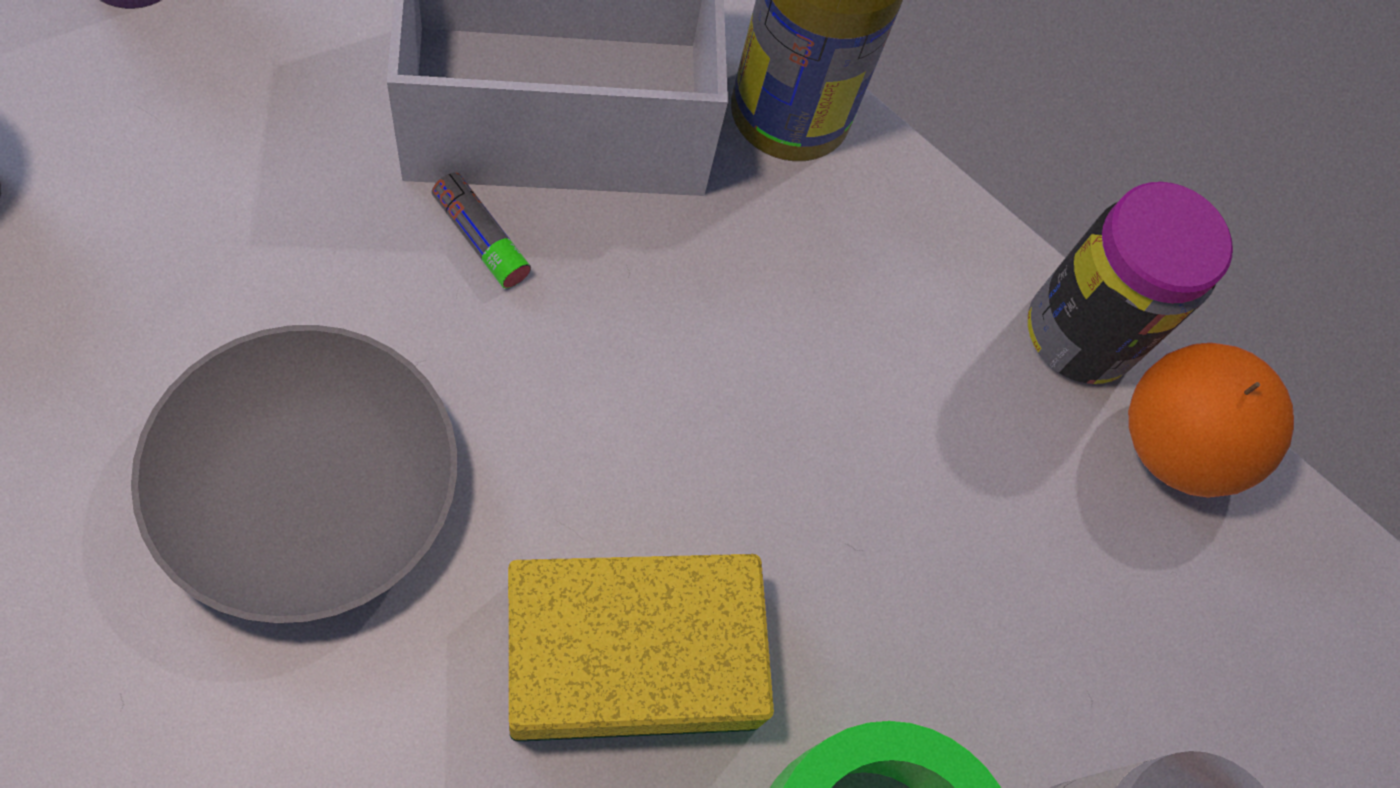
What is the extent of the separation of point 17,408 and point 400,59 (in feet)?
0.800

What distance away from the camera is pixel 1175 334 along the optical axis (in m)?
1.525

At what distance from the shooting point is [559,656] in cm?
55.1

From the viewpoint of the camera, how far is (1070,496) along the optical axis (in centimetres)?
65.4

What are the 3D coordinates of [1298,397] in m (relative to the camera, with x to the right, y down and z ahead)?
(0.709, 0.004, 1.514)

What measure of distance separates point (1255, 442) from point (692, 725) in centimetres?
29.7

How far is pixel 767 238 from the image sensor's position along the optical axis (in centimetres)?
68.9

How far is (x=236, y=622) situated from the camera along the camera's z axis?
577 millimetres

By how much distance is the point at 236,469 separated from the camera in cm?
59.9

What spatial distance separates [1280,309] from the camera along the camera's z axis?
155.8 cm

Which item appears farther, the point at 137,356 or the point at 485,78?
the point at 485,78

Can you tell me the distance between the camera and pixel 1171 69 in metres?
1.681

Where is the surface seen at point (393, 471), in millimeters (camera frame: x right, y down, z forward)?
(-146, 37, 608)

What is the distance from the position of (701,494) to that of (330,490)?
17.7cm

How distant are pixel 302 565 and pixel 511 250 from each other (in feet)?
0.606

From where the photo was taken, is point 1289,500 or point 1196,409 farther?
point 1289,500

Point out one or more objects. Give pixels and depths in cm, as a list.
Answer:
- sponge [637, 646]: 55.7 cm
- bin [557, 116]: 62.3 cm

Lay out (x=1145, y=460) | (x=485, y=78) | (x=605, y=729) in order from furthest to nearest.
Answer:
(x=485, y=78) → (x=1145, y=460) → (x=605, y=729)
